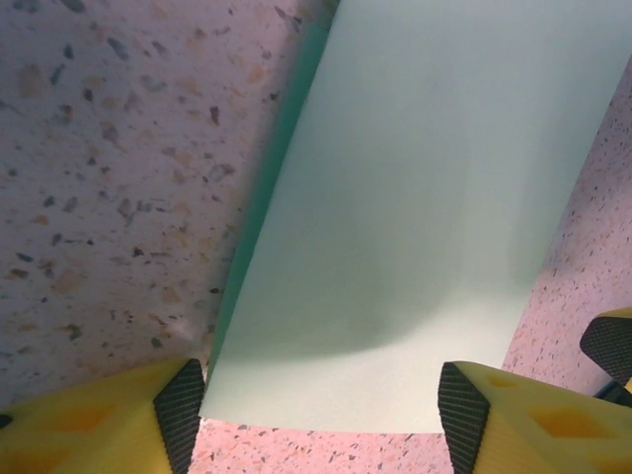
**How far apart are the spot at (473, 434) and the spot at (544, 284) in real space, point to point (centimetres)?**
It comes to 15.1 cm.

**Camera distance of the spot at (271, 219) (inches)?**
3.4 in.

